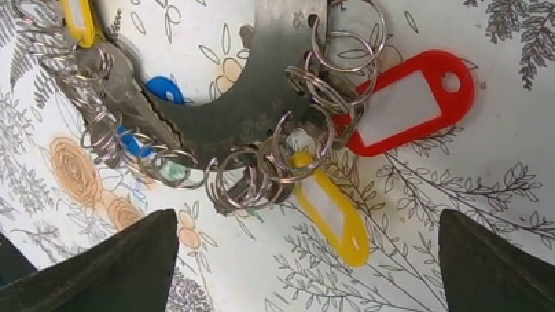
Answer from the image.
I'm trying to figure out the layout here. Is the yellow-tagged key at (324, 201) on the left or the right of the red tag in the photo? Answer: left
From what you can see, is the red tag too wide to fit between fingers opened to 40 mm? Return a boolean. Answer: False
relative to the red tag, is the yellow-tagged key down or up in the photo Answer: down
